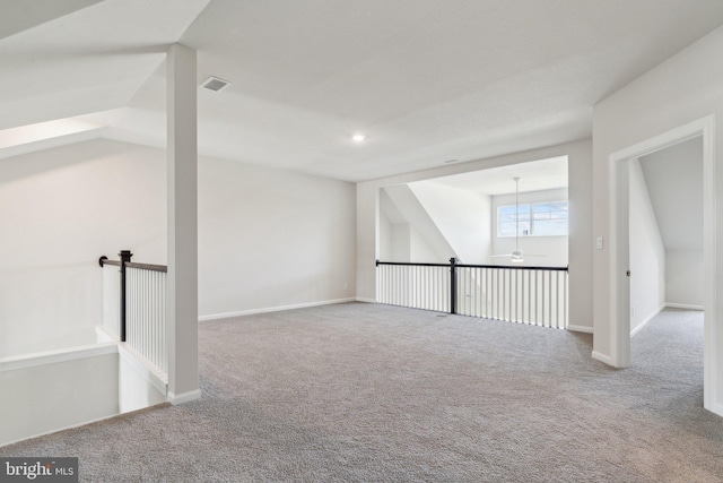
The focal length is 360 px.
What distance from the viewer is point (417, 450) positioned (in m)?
1.98

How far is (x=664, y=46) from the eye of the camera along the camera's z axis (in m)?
2.60

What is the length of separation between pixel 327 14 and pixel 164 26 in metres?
1.01

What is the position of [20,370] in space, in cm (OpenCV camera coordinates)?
(-309, 117, 327)

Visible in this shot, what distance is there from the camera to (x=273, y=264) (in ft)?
20.6

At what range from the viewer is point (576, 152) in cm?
485

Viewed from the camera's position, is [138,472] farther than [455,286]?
No

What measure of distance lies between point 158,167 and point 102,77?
251 cm

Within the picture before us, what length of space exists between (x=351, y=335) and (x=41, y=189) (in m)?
4.02

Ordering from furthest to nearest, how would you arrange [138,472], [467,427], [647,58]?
[647,58]
[467,427]
[138,472]

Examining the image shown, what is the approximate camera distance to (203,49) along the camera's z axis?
2.60 meters

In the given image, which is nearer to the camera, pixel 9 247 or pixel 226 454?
pixel 226 454

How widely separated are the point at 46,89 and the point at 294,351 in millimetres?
3069

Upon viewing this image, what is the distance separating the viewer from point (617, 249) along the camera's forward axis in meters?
3.37

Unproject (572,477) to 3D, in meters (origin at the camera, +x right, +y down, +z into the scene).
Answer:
(1.02, 1.14, 1.74)

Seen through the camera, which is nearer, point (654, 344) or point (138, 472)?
point (138, 472)

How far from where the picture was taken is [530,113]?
3.85 meters

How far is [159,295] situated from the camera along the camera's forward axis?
9.62 feet

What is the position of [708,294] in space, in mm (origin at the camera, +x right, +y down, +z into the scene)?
(2384, 364, 2473)

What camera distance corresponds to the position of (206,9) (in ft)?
7.14

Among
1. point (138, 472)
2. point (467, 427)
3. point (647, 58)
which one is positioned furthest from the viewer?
point (647, 58)

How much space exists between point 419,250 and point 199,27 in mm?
7348

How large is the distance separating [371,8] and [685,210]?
5.72 metres
